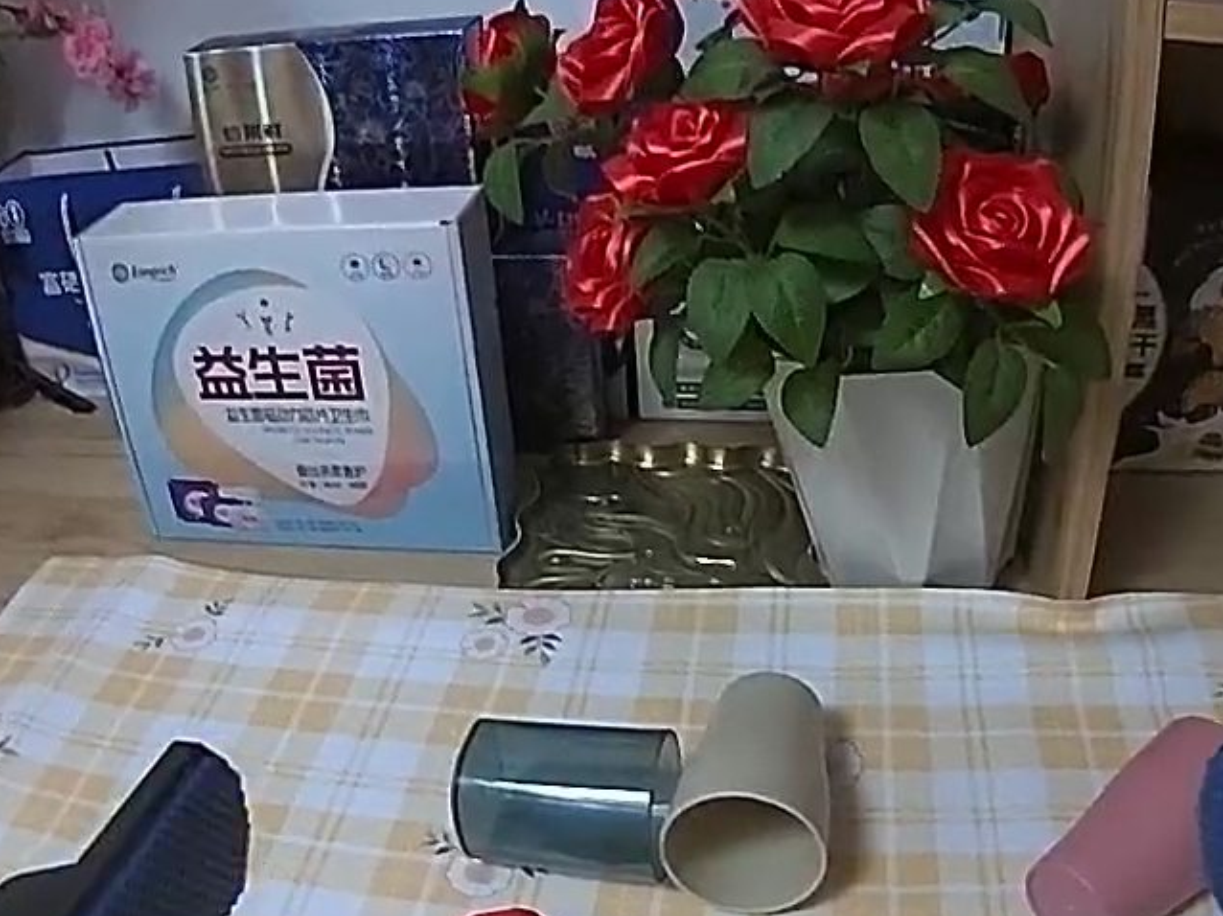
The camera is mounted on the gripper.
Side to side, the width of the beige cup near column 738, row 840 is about 0.066 m.
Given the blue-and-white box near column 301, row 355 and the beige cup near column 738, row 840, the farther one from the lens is the blue-and-white box.
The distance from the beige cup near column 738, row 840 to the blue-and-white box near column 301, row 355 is 0.417 m.
